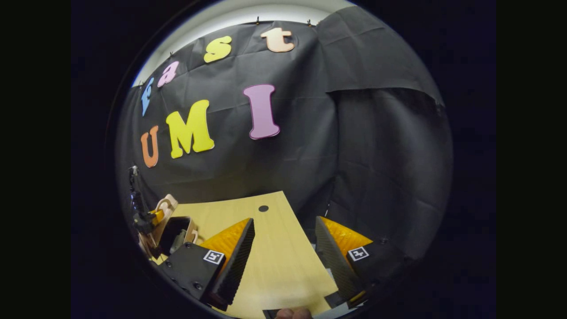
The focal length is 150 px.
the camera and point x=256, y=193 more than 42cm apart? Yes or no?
Yes
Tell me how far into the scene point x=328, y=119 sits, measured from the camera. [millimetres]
780mm
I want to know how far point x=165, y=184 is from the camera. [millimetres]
704mm
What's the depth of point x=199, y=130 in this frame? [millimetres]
671mm
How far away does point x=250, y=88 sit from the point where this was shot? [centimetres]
63.1cm
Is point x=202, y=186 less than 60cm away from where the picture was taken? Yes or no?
No
